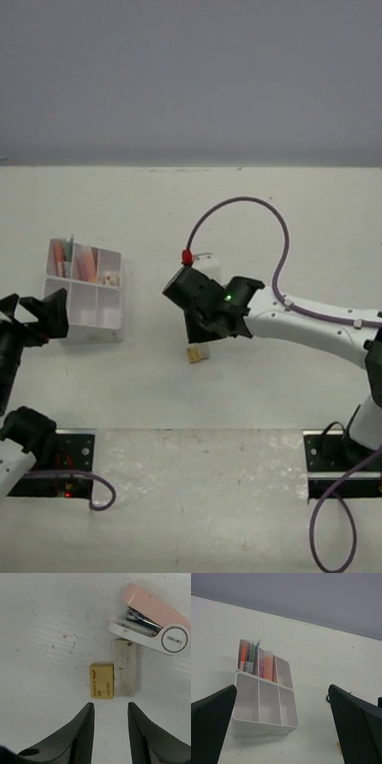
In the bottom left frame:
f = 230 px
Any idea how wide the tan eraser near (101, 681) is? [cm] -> About 2.2 centimeters.
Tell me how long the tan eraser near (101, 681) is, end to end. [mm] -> About 34 millimeters.
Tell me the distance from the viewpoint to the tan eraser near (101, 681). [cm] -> About 21.8 centimeters.
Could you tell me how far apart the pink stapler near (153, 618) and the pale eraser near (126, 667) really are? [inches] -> About 2.0 inches.
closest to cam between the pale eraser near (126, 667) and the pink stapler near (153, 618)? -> The pink stapler.
